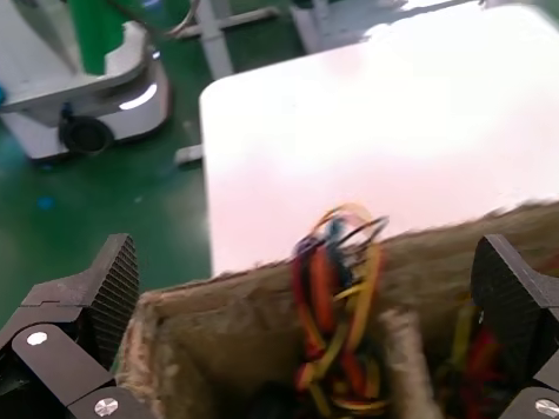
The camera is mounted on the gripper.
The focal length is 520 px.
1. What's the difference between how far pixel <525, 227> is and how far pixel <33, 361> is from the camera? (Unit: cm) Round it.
Approx. 14 centimeters
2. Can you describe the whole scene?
Two black gripper fingers reach in from the sides over a rough-edged brown box with a tangle of mostly red, orange and yellow wires in it. Behind the box is a bright white tabletop. The floor is green, and a white piece of equipment with a dark wheel-like part stands at the upper left.
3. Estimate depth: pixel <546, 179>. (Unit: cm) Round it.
Approx. 60 centimeters
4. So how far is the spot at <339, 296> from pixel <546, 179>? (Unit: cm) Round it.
Approx. 49 centimeters
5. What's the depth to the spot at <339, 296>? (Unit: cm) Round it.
Approx. 20 centimeters
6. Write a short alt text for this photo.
A robot gripper above a worn brown box holding a bundle of colorful wires, beside a white tabletop.
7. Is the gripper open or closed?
The gripper is open, with its two dark fingers spread far apart.
